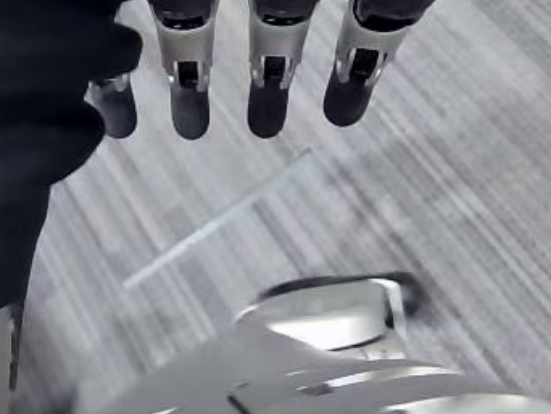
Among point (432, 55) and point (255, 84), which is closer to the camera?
point (255, 84)

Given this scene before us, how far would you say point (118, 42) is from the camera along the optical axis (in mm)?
61

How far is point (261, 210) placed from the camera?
608 mm

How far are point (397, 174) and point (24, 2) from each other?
1.877ft

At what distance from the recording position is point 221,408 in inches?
7.56

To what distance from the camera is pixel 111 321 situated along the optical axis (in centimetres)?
60.9

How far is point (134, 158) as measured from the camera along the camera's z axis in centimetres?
66.0

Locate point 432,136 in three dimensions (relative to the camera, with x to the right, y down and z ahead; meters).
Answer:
(0.180, -0.081, 0.602)

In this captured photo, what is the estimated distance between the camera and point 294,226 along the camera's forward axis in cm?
59.5

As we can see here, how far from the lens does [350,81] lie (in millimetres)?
165

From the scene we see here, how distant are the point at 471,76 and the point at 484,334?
295 millimetres

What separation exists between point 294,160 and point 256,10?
48.3 cm

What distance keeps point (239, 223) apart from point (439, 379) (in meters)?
0.424

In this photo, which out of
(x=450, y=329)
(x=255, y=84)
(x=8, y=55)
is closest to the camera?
(x=8, y=55)

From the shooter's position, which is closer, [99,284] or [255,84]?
[255,84]

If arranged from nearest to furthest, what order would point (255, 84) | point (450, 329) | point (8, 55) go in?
point (8, 55) < point (255, 84) < point (450, 329)

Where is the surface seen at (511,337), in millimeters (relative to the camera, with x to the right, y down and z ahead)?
(242, 137, 534)

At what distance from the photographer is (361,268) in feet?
1.872

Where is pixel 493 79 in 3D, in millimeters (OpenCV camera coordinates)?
(248, -145, 610)

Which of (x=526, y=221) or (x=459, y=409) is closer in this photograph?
(x=459, y=409)

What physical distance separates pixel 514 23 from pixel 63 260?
63.4 centimetres

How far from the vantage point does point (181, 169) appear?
0.647 meters

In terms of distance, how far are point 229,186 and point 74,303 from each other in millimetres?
260
